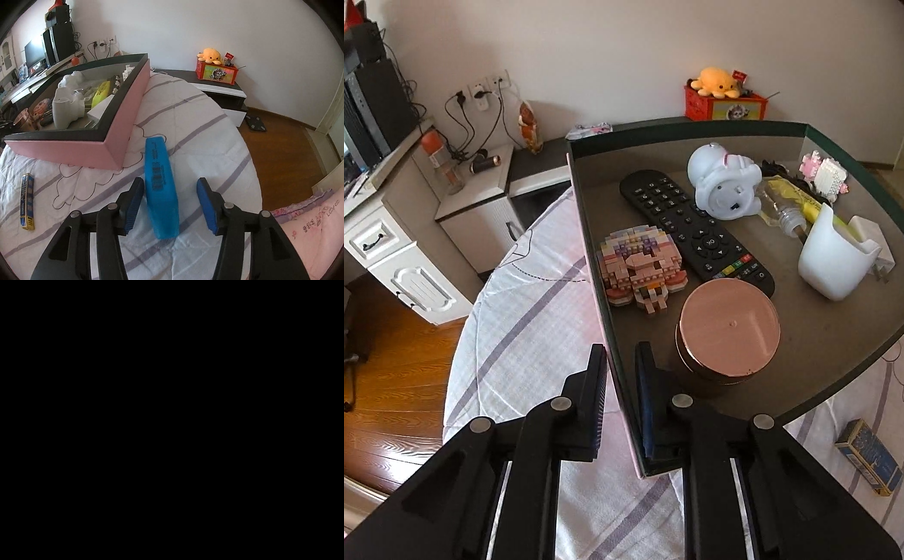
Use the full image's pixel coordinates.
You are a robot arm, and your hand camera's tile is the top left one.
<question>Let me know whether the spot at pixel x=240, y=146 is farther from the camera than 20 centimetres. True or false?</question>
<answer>False</answer>
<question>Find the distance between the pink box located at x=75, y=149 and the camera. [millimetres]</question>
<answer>102 millimetres</answer>
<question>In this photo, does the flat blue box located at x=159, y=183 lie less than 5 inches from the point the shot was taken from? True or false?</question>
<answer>True</answer>
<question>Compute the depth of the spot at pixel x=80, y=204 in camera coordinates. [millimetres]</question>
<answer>102 millimetres</answer>
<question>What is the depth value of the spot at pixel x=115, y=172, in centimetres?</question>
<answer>12.6 centimetres</answer>
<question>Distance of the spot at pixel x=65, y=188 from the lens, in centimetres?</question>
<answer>11.0 centimetres</answer>
